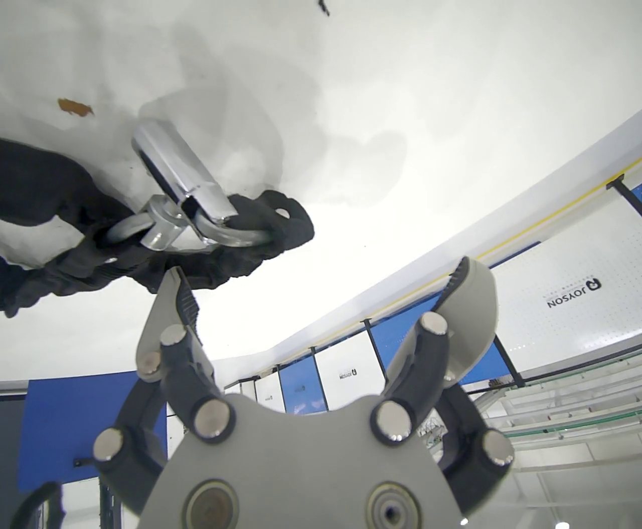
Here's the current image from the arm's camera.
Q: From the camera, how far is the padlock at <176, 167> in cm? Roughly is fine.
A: About 9 cm.
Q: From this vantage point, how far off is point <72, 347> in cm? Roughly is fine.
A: 28 cm from the camera.
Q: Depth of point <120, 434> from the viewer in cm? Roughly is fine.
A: About 6 cm from the camera.
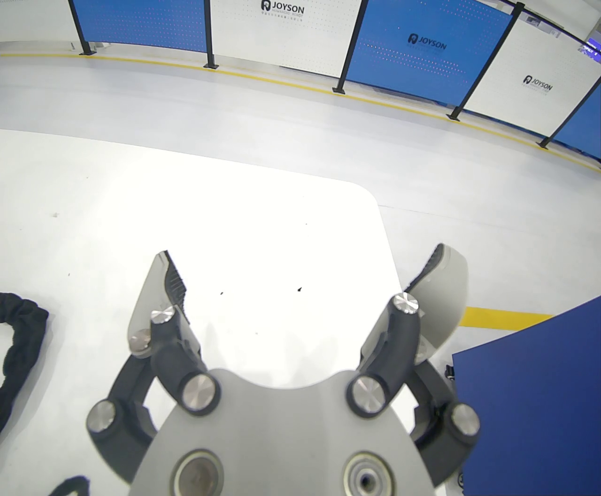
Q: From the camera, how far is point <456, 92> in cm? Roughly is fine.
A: About 236 cm.
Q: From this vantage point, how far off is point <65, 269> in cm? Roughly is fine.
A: 25 cm from the camera.
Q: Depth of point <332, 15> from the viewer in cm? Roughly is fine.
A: About 194 cm from the camera.
